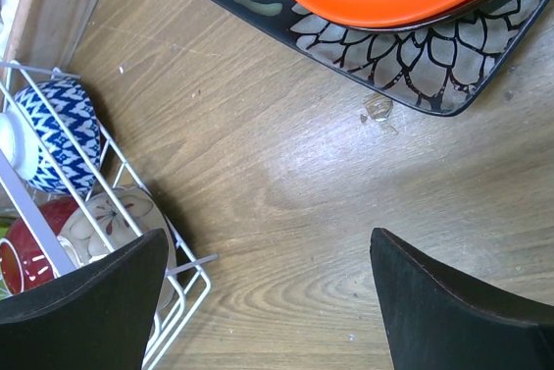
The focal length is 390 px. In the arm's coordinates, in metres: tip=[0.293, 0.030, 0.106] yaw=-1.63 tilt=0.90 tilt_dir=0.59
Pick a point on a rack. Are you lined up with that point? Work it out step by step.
Rack: at (173, 329)
Spot straight below the gripper: (369, 195)
Gap right in the image ≈ -0.196 m
Gap up in the image ≈ -0.156 m
Image right, in the arm's axes = (cos(yaw), sin(yaw)) = (cos(-1.63), sin(-1.63)) = (-0.059, -0.998)
Image up, in the arm's axes = (-sin(yaw), cos(yaw)) = (0.998, -0.059)
Move = gap right · image right + gap up · image up = -0.196 · (-0.059, -0.998) + (-0.156) · (0.998, -0.059) = (-0.144, 0.205) m
Target = tip + move = (0.293, 0.030) + (-0.144, 0.205) = (0.149, 0.235) m
Distance to move = √((-0.144)² + 0.205²) = 0.251 m
Lined up (within 0.02 m)? 0.251 ≥ 0.02, so no
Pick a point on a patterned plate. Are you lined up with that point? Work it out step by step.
Patterned plate: at (433, 69)
Spot straight below the gripper: (369, 195)
Gap right in the image ≈ 0.038 m
Gap up in the image ≈ 0.065 m
Image right, in the arm's axes = (cos(yaw), sin(yaw)) = (cos(-1.63), sin(-1.63)) = (-0.059, -0.998)
Image up, in the arm's axes = (-sin(yaw), cos(yaw)) = (0.998, -0.059)
Move = gap right · image right + gap up · image up = 0.038 · (-0.059, -0.998) + 0.065 · (0.998, -0.059) = (0.063, -0.042) m
Target = tip + move = (0.293, 0.030) + (0.063, -0.042) = (0.356, -0.012) m
Distance to move = √(0.063² + (-0.042)²) = 0.076 m
Lined up (within 0.02 m)? 0.076 ≥ 0.02, so no
